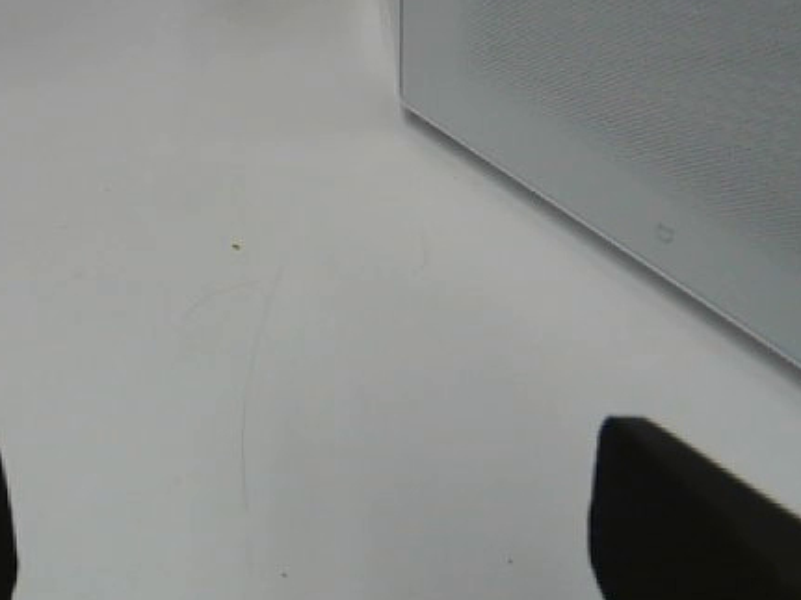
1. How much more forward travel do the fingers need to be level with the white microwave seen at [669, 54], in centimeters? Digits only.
23.9
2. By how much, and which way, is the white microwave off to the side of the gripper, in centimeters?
13.7 to the right
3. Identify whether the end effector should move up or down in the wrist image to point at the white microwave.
up
